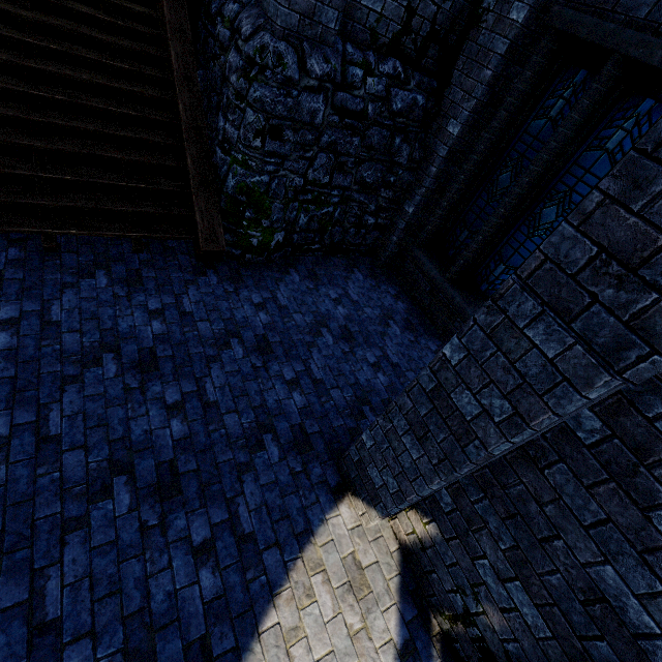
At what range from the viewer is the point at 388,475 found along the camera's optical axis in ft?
10.6

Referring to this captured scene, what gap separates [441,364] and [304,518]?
2.29m

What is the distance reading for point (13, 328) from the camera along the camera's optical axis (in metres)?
3.76

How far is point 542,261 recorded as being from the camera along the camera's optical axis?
6.15 ft

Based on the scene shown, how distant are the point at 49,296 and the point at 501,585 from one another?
5.70m

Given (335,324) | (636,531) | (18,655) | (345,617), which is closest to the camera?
(636,531)

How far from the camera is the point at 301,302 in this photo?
5773 millimetres

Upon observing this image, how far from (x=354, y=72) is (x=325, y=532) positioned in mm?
6105

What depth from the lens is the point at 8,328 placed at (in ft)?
12.3

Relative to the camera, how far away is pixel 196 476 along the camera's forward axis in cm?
342

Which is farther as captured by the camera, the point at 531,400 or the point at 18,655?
the point at 18,655

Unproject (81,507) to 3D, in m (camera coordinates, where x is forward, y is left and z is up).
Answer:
(2.94, 2.22, -1.57)

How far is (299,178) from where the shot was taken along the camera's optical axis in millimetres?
5484

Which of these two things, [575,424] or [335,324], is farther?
[335,324]

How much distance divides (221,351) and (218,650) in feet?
9.90

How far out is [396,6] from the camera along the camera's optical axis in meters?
4.76

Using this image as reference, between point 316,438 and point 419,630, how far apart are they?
6.93ft

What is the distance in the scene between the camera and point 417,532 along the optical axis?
11.2 feet

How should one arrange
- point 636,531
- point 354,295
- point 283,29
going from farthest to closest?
point 354,295, point 283,29, point 636,531

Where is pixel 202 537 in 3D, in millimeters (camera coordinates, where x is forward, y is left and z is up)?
(3105, 1208, -1936)

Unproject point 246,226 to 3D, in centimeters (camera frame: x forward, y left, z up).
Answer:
(553, 141, 175)

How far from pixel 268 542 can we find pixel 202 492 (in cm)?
82
